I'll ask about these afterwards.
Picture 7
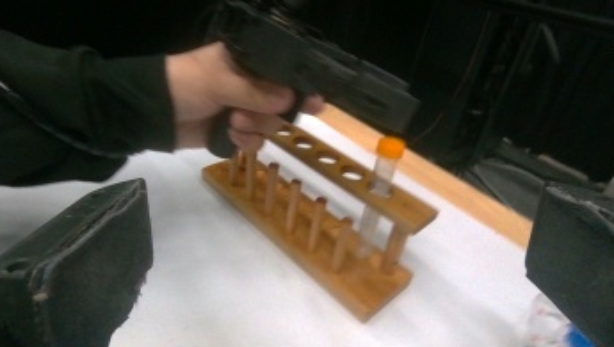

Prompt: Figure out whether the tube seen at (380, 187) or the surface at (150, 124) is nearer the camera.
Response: The surface at (150, 124)

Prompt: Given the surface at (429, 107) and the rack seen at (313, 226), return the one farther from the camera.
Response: The surface at (429, 107)

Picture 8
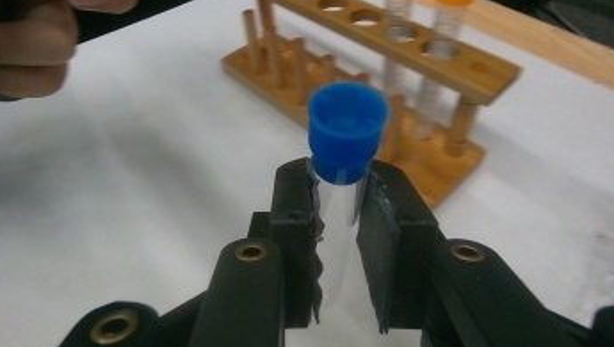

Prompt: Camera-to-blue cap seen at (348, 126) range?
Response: Approx. 6.9 cm

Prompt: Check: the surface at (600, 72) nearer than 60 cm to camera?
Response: Yes

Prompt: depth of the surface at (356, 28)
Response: Approx. 26.2 cm

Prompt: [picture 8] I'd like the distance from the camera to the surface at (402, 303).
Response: Approx. 8.1 cm

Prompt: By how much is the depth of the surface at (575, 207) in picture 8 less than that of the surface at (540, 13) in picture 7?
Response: 70.5 cm

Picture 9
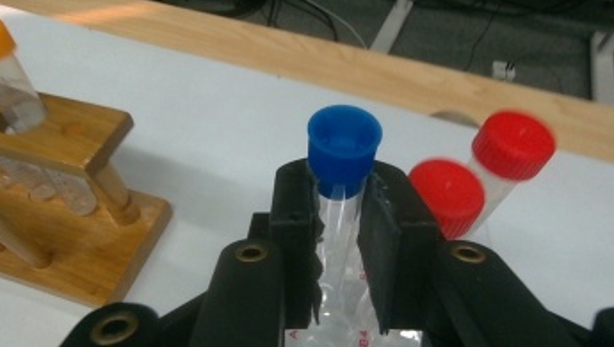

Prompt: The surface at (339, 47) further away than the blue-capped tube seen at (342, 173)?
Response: Yes

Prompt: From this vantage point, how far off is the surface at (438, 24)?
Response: Approx. 155.4 cm

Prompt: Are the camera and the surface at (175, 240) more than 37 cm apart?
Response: No

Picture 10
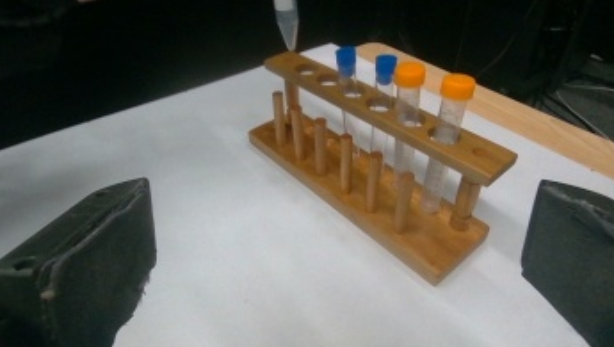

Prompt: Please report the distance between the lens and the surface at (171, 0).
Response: Approx. 101.4 cm

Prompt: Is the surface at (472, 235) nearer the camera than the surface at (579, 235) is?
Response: No

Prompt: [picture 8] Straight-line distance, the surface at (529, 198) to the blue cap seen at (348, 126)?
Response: Approx. 25.1 cm

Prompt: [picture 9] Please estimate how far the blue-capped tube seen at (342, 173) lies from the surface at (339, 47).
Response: Approx. 33.5 cm

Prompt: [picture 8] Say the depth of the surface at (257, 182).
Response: Approx. 29.1 cm

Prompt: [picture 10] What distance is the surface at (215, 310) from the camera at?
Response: Approx. 27.0 cm

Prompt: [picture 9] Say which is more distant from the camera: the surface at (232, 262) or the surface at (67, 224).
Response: The surface at (67, 224)

